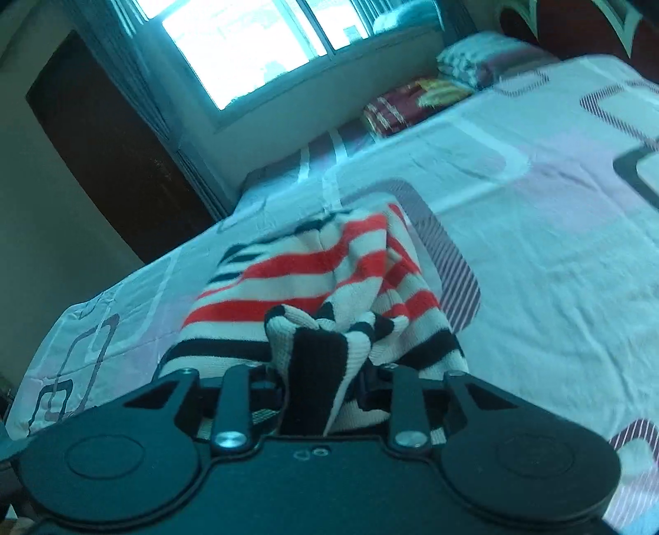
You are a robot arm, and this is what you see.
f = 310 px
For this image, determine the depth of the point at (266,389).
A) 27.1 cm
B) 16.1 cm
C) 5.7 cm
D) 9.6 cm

D

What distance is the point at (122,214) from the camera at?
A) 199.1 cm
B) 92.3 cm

A

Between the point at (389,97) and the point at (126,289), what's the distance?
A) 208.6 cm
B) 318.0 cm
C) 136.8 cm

C

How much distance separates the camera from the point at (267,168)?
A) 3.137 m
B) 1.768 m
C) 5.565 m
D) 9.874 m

B

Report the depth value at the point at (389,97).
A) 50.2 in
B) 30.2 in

A

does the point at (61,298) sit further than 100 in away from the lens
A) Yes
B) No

B

